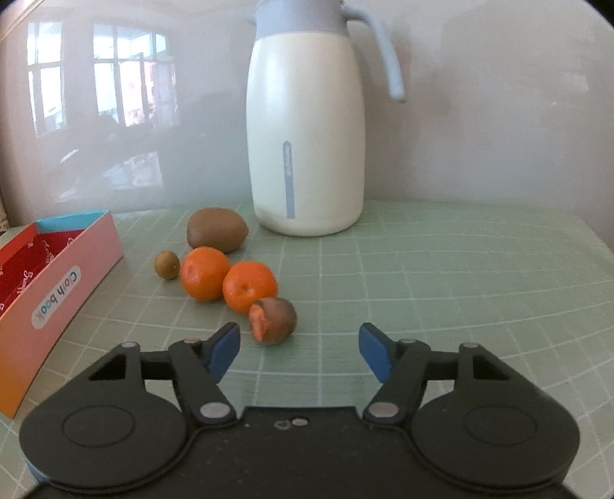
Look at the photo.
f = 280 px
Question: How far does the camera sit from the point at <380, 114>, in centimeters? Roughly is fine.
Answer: Somewhere near 33 centimeters.

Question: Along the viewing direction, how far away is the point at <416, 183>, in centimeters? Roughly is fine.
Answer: The depth is 38 centimeters.

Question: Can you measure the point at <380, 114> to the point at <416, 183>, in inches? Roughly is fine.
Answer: About 4 inches apart.

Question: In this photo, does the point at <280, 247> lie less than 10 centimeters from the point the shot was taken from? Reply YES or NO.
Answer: NO

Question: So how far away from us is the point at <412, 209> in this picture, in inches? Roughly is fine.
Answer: Depth: 14 inches.

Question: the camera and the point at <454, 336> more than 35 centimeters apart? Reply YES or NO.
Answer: NO

